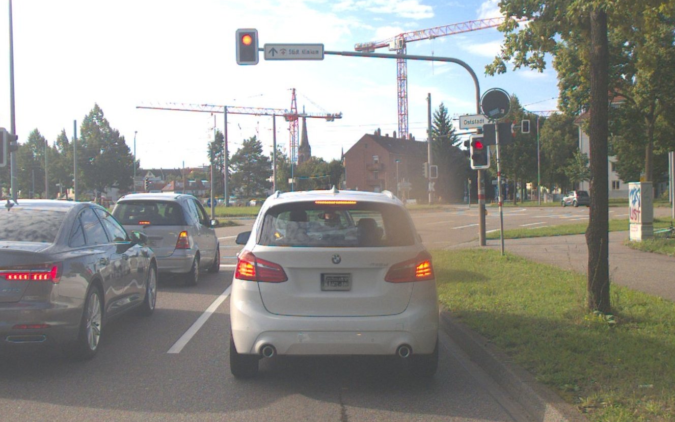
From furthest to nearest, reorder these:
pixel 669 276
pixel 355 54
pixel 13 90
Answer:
pixel 13 90
pixel 355 54
pixel 669 276

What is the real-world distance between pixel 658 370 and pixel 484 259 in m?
10.7

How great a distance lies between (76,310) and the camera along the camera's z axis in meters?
7.21

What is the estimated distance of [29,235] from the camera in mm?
7594

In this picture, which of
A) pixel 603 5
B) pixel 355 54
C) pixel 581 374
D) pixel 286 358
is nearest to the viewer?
pixel 581 374

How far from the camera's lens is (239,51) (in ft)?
77.6

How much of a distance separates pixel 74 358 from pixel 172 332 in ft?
6.24

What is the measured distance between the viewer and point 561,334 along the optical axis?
8017 millimetres

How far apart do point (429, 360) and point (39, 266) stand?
3.35m

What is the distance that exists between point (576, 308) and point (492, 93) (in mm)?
9562

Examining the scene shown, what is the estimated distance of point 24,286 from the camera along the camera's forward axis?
6911mm

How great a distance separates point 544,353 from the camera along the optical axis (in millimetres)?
7021

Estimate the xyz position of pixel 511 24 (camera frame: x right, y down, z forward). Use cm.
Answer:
(228, -233, 1077)

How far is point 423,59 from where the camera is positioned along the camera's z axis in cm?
2448

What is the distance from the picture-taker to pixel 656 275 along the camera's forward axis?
13.3m

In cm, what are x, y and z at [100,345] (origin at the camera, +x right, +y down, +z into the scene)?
(-225, 121, 779)

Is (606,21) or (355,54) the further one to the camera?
(355,54)

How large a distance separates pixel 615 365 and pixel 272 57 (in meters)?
18.6

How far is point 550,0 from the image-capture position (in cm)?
1007

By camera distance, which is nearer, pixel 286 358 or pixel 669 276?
pixel 286 358

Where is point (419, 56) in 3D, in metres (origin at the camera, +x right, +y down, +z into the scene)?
(2.43, -4.38, 24.42)

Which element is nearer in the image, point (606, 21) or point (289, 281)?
point (289, 281)

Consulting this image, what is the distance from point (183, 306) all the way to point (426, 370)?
5817 mm
